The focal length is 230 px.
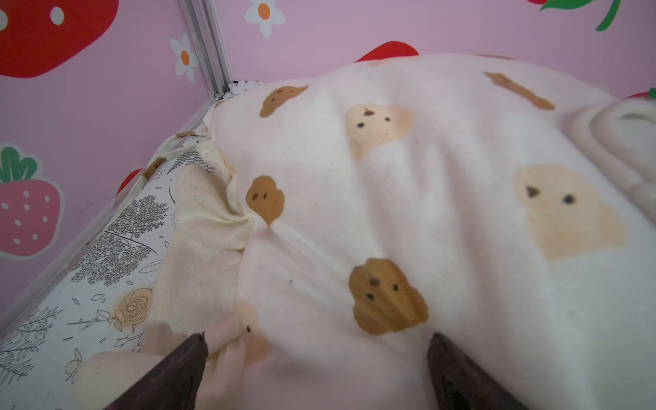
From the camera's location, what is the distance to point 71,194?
0.238 metres

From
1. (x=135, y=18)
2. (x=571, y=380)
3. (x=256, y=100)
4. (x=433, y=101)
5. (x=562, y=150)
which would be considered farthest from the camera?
(x=135, y=18)

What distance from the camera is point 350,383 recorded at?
0.308 ft

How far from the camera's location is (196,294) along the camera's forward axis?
0.485 ft

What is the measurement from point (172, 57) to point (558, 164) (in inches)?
17.18

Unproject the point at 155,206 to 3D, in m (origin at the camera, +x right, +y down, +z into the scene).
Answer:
(-0.165, -0.005, 0.227)

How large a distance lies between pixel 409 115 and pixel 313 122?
5.0cm

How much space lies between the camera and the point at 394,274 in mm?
98

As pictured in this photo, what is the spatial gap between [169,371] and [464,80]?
167mm

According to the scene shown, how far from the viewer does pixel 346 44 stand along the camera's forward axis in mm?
356

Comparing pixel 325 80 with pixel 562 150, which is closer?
pixel 562 150

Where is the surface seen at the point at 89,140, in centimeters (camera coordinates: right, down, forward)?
(-25.0, -7.2, 24.6)

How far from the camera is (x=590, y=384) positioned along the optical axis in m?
0.062

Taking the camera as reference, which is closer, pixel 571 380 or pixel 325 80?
pixel 571 380

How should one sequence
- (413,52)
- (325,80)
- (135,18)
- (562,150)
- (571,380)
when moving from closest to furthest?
(571,380) → (562,150) → (325,80) → (135,18) → (413,52)

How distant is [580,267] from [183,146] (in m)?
0.326

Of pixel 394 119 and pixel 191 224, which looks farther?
pixel 191 224

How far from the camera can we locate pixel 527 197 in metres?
0.078

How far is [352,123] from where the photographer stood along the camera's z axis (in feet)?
0.390

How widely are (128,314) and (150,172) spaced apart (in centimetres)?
14.8

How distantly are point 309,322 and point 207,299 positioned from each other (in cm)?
7.4

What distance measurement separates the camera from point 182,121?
36.5 centimetres

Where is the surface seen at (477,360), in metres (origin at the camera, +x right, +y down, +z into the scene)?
(0.053, 0.047, 0.077)
